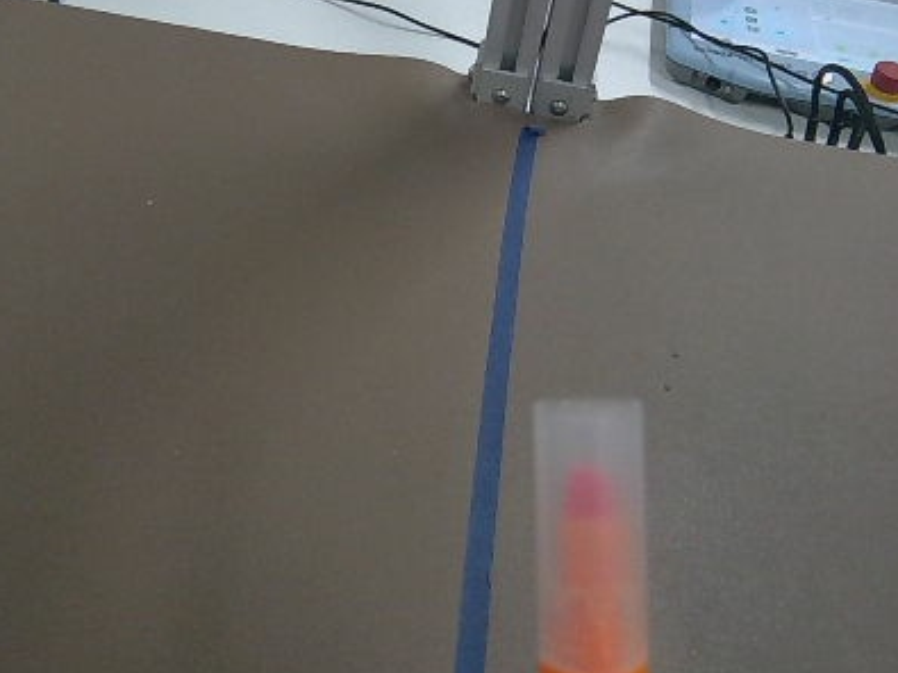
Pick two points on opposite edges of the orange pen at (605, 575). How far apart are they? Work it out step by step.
True span ≈ 1.6 cm
Edge pixels: (540, 577), (645, 575)
Span in the image = √((645 - 540)² + (577 - 575)²) = 105 px
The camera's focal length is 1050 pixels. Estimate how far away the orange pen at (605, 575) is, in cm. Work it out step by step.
Depth = focal length · true span / span in the image = 1050 · 1.6 / 105 = 16.0 cm
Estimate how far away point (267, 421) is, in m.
0.41
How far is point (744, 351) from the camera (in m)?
0.48
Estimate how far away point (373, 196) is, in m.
0.52
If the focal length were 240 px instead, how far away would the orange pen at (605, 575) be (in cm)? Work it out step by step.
Depth = focal length · true span / span in the image = 240 · 1.6 / 105 = 3.7 cm
